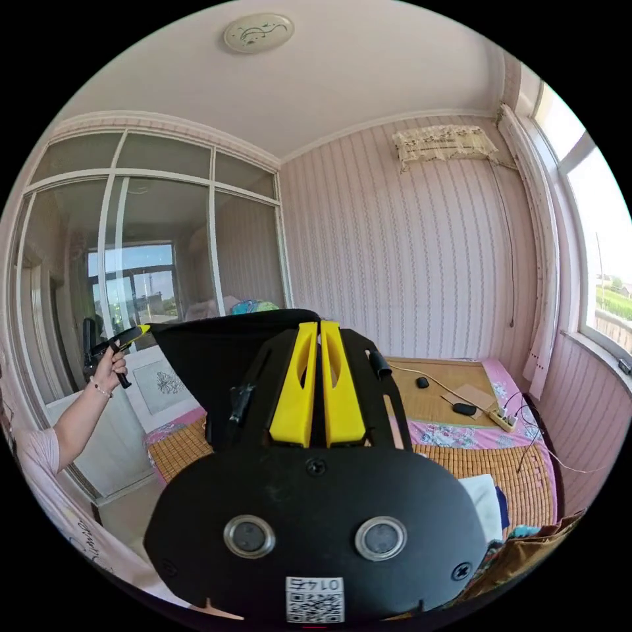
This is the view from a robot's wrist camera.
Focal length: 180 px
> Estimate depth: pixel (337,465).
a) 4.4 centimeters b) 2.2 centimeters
a)
